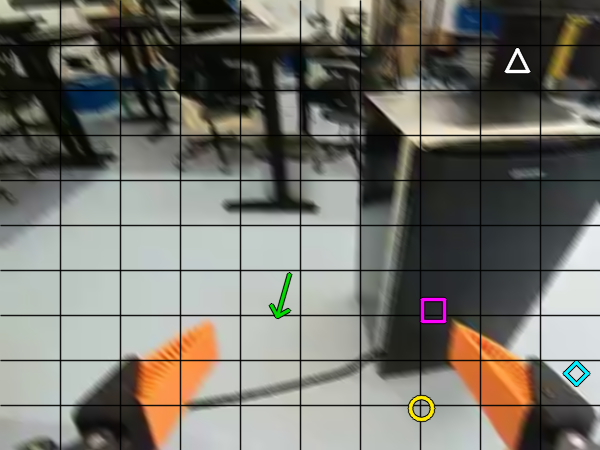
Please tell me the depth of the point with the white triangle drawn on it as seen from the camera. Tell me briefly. Estimated at 3.510 metres.
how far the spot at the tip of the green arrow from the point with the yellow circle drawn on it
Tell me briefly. Around 0.624 metres, point to point.
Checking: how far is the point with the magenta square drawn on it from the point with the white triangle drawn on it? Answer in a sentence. It comes to 4.141 metres.
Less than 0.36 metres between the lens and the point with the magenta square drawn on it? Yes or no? no
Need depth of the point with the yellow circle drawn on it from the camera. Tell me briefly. Close to 0.841 metres.
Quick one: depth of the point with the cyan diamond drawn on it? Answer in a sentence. The point with the cyan diamond drawn on it sits about 0.860 metres away.
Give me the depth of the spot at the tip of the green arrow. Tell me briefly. Depth: 1.206 metres.
